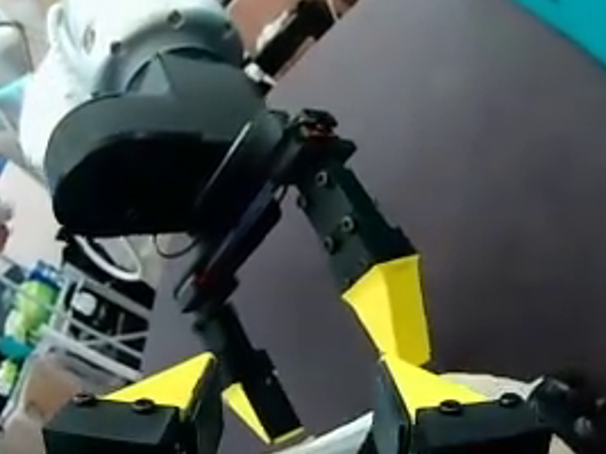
deeper object, pixel x=604, y=287 vs pixel x=495, y=328: Pixel x=495, y=328
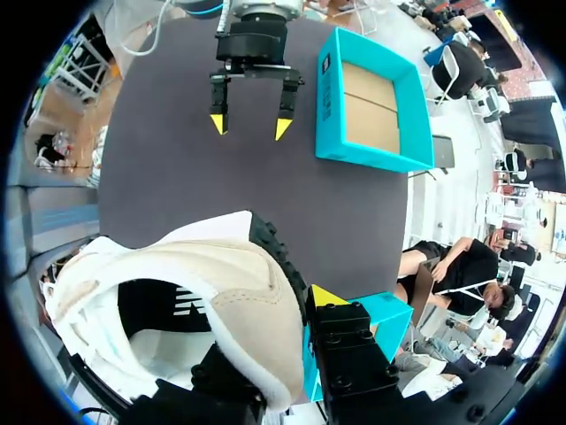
deeper object, pixel x=446, y=167 vs pixel x=251, y=253: Pixel x=446, y=167
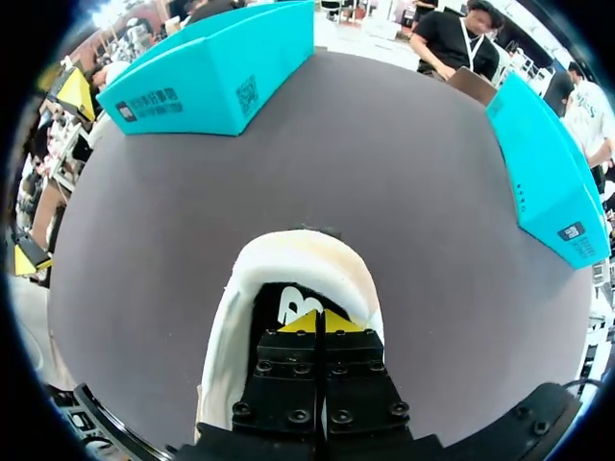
deeper object, pixel x=419, y=342 vs pixel x=273, y=100: Pixel x=273, y=100
